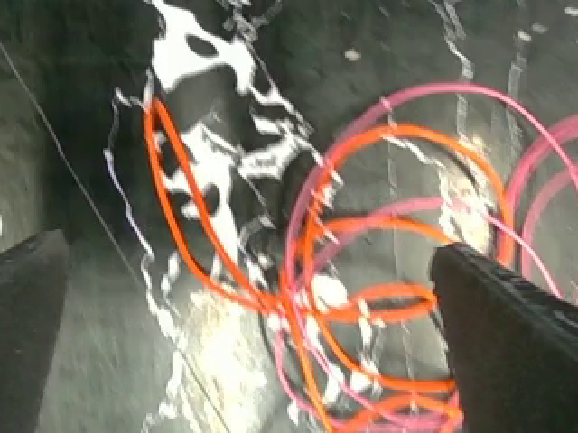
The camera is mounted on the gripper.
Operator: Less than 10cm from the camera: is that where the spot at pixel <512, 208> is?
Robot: No
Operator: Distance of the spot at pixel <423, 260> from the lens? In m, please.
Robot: 0.218m
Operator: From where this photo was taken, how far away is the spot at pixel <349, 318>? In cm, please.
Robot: 21.7cm
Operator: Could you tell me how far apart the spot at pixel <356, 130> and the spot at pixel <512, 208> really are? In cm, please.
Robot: 5.7cm
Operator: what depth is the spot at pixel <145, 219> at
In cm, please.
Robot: 19.5cm
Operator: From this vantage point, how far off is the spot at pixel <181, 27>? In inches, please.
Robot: 7.3in
